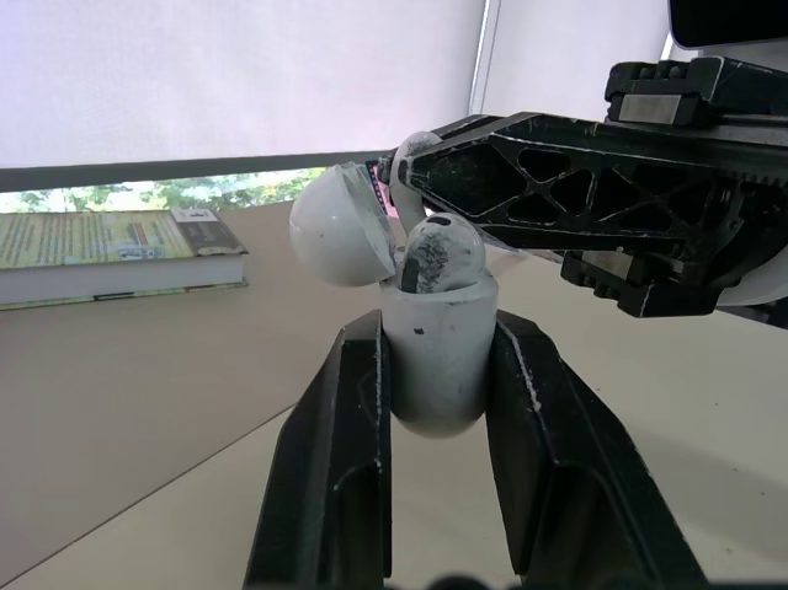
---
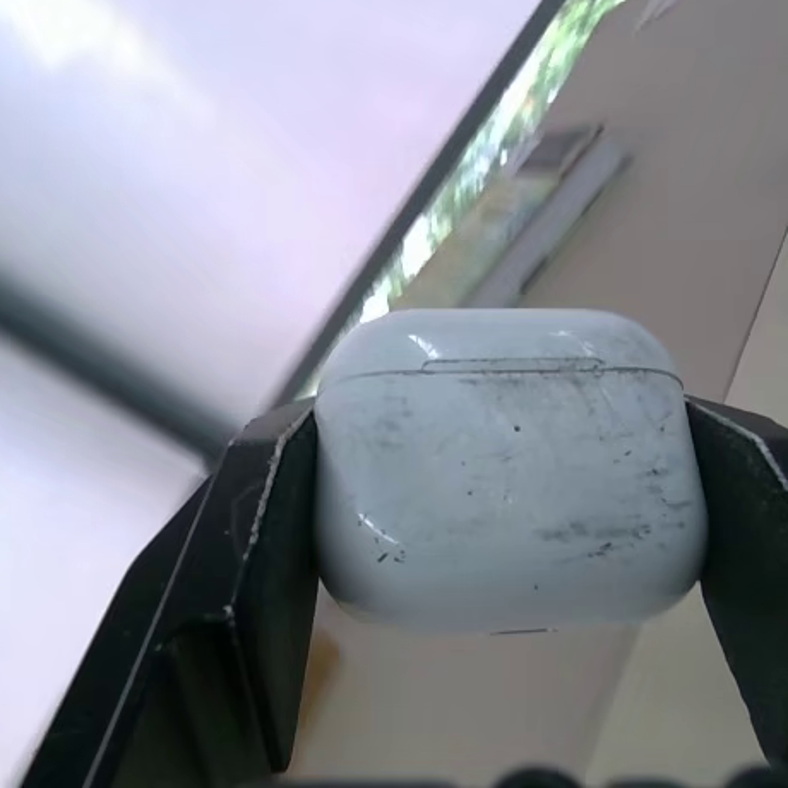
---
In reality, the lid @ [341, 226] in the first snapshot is 1.7cm wide.
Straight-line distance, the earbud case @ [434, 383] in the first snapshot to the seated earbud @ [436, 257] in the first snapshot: 2.1cm.
